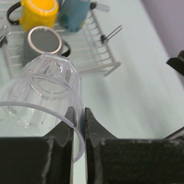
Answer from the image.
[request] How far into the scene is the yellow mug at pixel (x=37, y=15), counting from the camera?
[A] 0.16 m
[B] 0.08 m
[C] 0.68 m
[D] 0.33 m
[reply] D
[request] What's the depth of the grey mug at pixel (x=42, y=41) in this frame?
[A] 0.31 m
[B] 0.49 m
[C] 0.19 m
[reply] A
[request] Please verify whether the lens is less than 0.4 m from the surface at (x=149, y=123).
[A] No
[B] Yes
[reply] A
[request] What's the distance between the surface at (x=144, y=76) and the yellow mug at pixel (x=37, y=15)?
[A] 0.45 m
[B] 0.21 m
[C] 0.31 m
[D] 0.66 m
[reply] A
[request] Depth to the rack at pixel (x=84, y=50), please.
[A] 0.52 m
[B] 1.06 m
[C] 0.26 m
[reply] A
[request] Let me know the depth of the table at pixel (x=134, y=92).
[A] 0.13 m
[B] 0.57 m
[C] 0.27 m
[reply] B
